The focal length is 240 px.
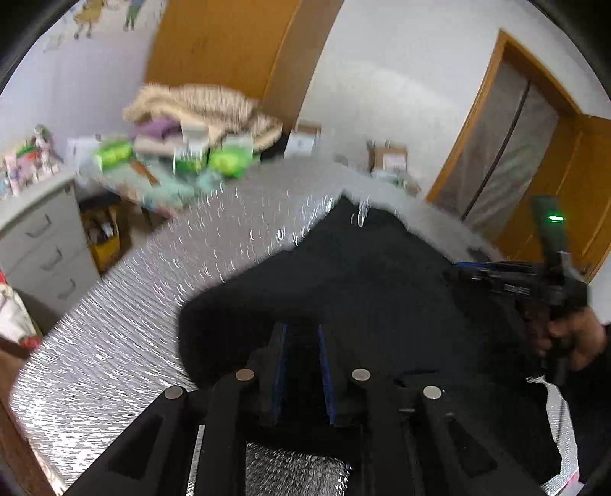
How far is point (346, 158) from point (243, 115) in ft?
3.028

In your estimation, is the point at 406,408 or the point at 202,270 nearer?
the point at 406,408

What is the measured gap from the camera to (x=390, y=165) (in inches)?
45.23

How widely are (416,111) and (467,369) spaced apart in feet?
4.707

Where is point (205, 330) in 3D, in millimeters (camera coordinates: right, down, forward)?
(-67, 44, 146)

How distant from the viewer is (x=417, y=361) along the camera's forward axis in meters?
0.155

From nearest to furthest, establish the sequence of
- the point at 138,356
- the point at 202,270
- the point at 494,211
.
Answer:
the point at 138,356, the point at 202,270, the point at 494,211

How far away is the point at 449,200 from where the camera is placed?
1.505 m

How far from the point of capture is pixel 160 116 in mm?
563

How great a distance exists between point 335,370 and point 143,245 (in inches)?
8.03

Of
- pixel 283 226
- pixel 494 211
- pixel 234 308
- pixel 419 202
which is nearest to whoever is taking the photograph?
pixel 234 308

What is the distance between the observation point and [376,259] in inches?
9.20

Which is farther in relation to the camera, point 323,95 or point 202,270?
point 323,95

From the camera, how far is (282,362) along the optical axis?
87 mm

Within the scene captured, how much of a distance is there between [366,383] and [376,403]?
10 millimetres

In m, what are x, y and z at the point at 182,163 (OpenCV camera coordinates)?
(-0.338, -0.289, 0.547)

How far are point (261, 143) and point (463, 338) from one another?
2.443ft

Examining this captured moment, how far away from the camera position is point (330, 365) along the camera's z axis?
8.2 cm

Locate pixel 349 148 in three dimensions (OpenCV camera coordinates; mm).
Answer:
(287, -742, 1312)

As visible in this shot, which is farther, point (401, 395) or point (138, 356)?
point (138, 356)

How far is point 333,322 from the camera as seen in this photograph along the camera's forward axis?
6.44 inches

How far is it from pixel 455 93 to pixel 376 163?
72.7 cm

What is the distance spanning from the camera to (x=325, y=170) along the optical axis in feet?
1.531
